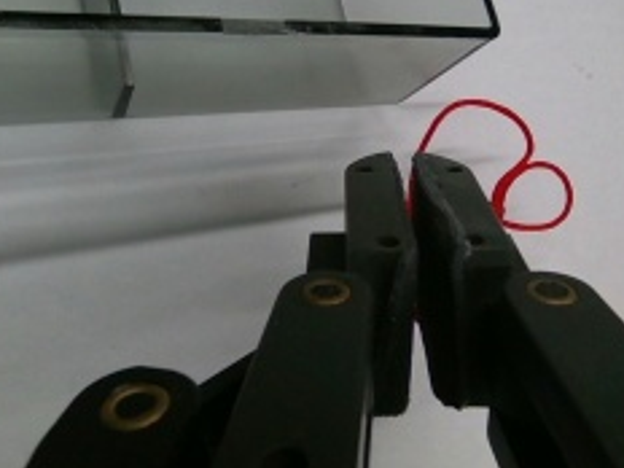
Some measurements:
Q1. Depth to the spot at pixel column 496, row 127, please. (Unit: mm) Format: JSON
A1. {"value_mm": 156}

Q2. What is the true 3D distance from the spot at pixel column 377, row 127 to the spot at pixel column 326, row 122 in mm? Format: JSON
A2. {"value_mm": 14}

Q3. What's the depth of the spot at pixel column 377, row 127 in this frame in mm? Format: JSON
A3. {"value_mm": 141}

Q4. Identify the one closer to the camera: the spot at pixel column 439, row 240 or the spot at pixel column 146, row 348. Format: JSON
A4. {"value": "spot at pixel column 439, row 240"}

